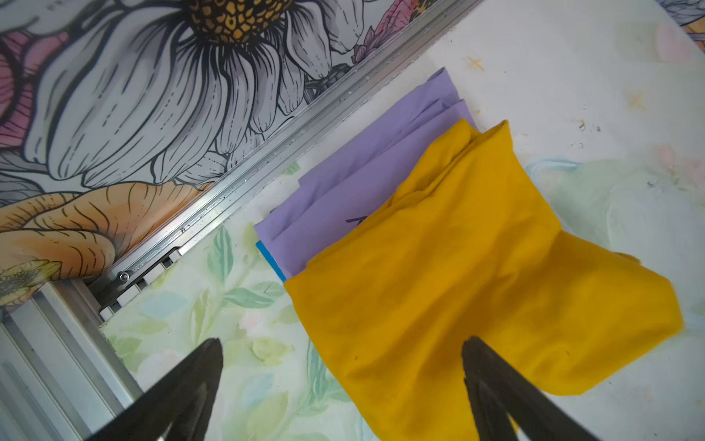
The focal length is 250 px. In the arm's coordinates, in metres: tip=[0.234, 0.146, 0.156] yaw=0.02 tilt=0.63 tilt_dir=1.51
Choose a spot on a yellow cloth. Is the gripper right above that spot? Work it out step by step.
Yellow cloth: at (461, 262)
Spot straight below the gripper: (335, 311)
Offset right in the picture ≈ 0.097 m
Offset up in the picture ≈ 0.029 m
Picture right, in the arm's axes = (cos(yaw), sin(yaw)) = (cos(0.02), sin(0.02)) = (1.000, 0.020)
Picture up, in the arm's axes = (-sin(yaw), cos(yaw)) = (-0.020, 1.000)
Move = offset right · picture right + offset up · picture up = 0.097 · (1.000, 0.020) + 0.029 · (-0.020, 1.000) = (0.096, 0.031) m
New position = tip + move = (0.234, 0.146) + (0.096, 0.031) = (0.330, 0.177) m
Length of the move = √(0.096² + 0.031²) = 0.101 m
Lined up (within 0.02 m)? 0.101 ≥ 0.02, so no
